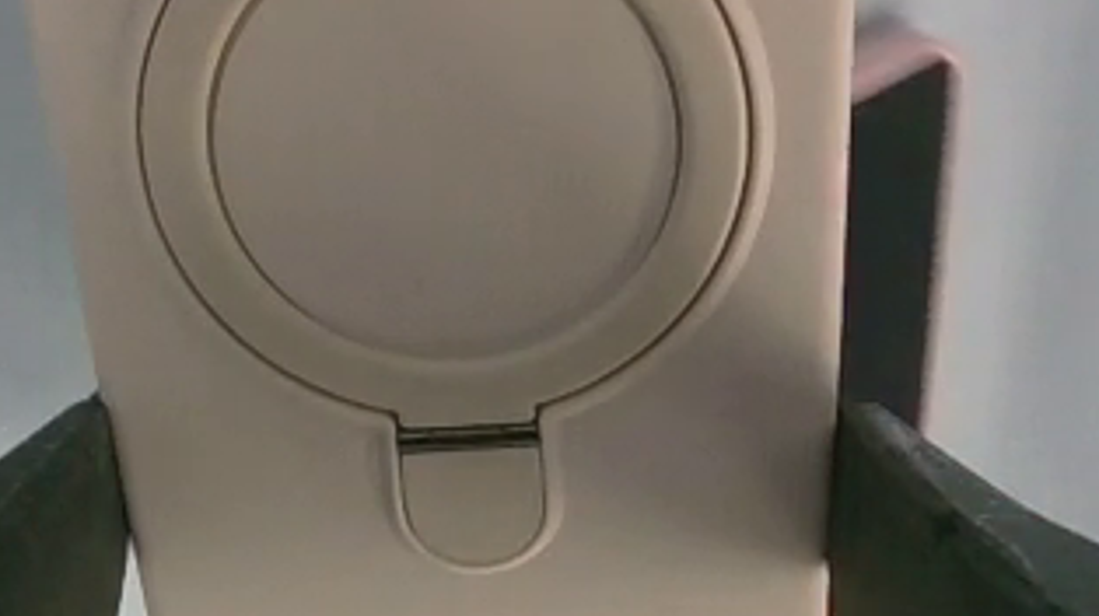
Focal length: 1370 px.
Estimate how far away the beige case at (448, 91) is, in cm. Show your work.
Real size: about 7.2 cm
Edges: (47, 91), (845, 91)
Apparent size = 845 - 47 = 798 px
Distance from the camera = focal length * real size / apparent size = 1370 * 7.2 / 798 = 12.4 cm
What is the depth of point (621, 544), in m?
0.143
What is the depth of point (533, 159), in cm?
12.7
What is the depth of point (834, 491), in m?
0.143
